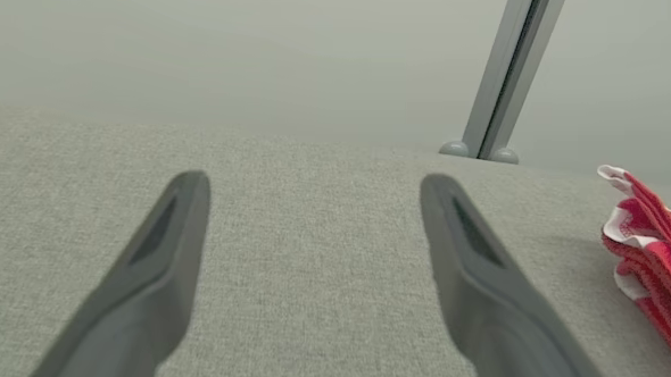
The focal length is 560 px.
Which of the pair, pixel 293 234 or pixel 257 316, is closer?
pixel 257 316

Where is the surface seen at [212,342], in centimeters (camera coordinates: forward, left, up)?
(24.0, 5.2, -6.5)

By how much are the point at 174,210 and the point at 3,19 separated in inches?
28.42

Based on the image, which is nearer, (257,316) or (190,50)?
(257,316)

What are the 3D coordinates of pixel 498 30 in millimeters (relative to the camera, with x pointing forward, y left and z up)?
(678, -201, 196)

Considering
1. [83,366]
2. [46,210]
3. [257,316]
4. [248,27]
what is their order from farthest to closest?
[248,27], [46,210], [257,316], [83,366]

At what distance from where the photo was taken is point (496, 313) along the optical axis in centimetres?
7.7

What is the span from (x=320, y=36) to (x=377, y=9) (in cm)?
7.7

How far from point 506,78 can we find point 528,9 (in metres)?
0.093

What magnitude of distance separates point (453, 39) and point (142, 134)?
0.429 meters

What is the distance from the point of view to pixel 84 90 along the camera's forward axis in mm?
716

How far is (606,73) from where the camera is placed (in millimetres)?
710

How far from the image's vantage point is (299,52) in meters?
0.691

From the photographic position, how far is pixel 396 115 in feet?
2.417

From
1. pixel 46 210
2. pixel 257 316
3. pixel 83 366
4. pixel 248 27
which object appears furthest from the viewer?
pixel 248 27

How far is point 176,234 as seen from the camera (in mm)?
86

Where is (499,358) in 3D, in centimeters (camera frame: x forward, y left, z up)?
(7.5, -2.2, -2.2)

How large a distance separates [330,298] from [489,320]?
19.8 centimetres

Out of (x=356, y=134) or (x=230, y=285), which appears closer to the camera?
(x=230, y=285)

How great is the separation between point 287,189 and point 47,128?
17.7 centimetres

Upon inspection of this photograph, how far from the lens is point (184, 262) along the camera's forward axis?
0.086m

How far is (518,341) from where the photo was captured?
74 mm

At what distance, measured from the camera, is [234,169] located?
366 mm
